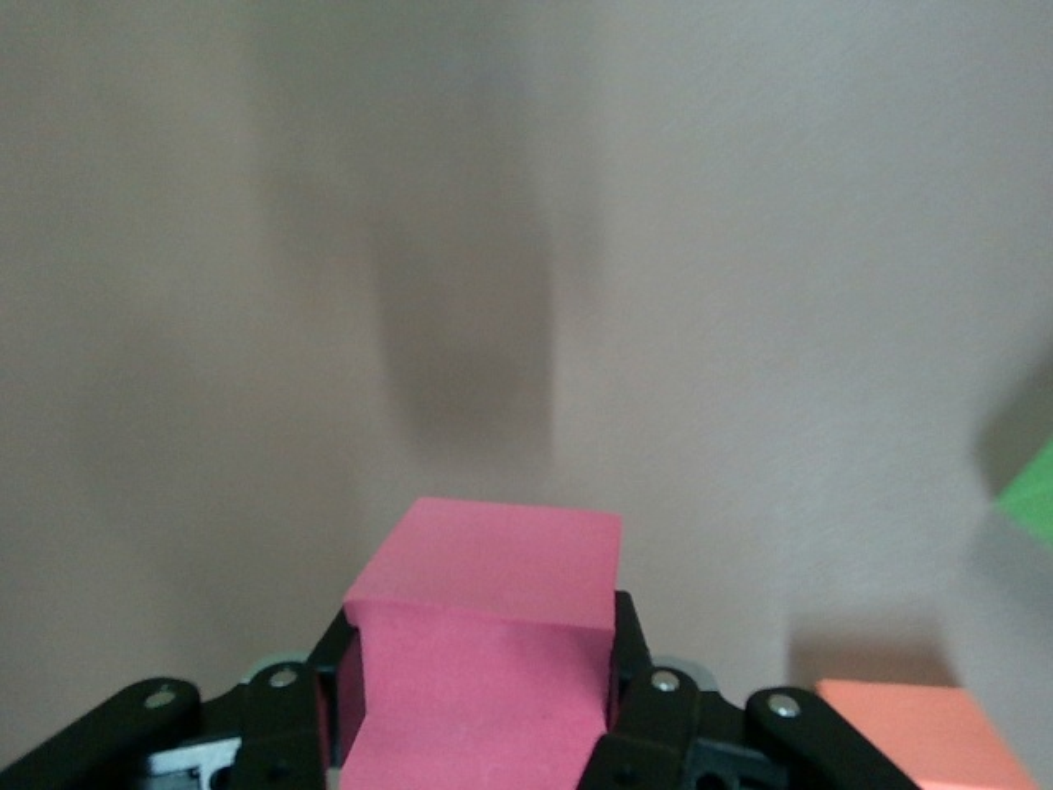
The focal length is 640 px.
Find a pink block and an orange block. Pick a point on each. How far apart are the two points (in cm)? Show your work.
Pink block: pixel (481, 608), depth ≈ 13.0 cm
Orange block: pixel (933, 731), depth ≈ 26.1 cm
Difference in the image plane ≈ 20.0 cm
Depth difference = 26.1 − 13.0 = 13.1 cm
Straight-line distance = √(difference in the image plane² + depth difference²) = √(20.0² + 13.1²) = 23.9 cm
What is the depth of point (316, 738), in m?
0.094
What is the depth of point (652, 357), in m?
0.277
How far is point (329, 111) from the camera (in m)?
0.279
